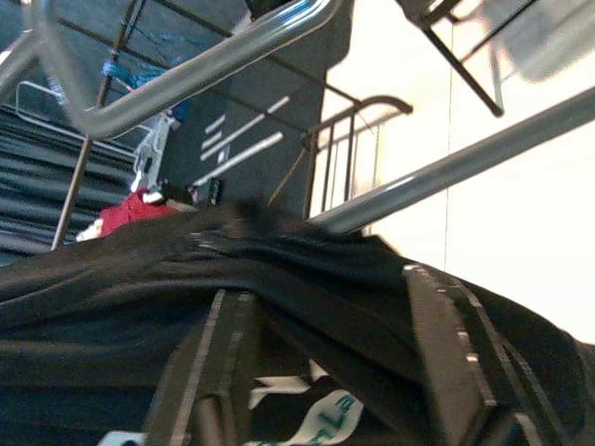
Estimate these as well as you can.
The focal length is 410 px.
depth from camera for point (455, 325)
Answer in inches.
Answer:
Roughly 3.2in
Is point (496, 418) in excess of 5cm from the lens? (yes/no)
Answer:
Yes
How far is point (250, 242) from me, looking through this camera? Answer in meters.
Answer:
Roughly 0.108m
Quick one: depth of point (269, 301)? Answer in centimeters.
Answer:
Roughly 9.9cm
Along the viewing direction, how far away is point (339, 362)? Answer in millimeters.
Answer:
Roughly 103mm
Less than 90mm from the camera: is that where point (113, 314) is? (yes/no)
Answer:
No
